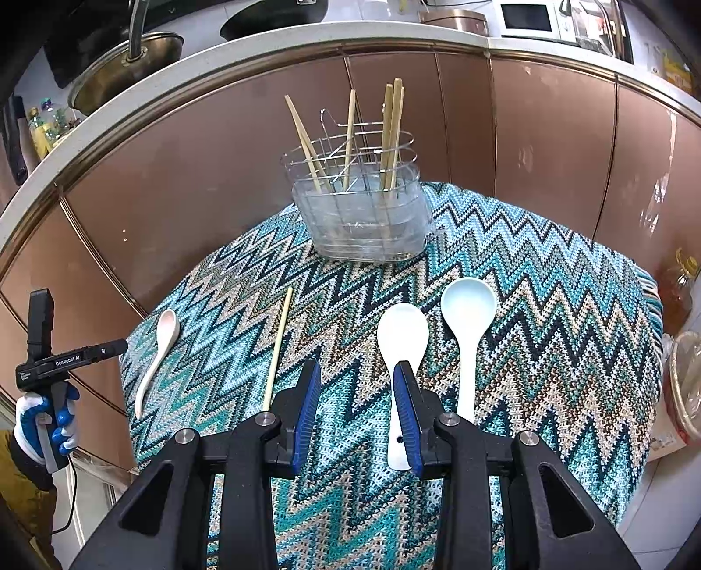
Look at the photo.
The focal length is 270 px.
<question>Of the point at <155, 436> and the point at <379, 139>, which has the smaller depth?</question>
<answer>the point at <155, 436></answer>
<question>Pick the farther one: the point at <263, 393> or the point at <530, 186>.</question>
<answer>the point at <530, 186></answer>
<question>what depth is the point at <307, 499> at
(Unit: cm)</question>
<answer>15.0 cm</answer>
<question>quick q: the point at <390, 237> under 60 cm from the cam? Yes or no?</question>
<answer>yes</answer>
